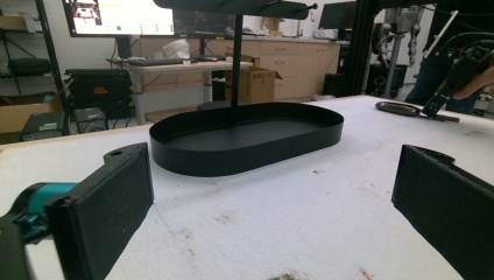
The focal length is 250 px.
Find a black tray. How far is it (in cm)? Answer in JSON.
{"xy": [262, 146], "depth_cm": 28.7}
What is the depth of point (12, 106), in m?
1.763
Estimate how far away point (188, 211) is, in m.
0.218
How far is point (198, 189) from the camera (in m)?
0.251
